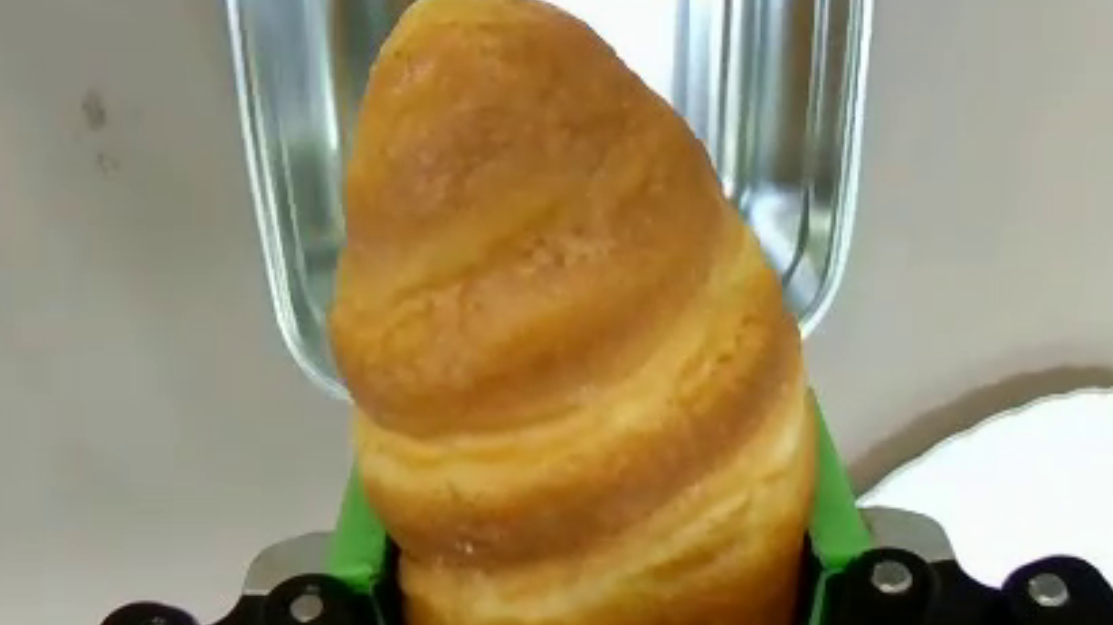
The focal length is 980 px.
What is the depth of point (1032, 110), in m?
0.274
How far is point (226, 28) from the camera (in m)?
0.235
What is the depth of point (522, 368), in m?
0.102
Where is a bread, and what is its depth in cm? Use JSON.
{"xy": [566, 338], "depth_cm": 10.1}
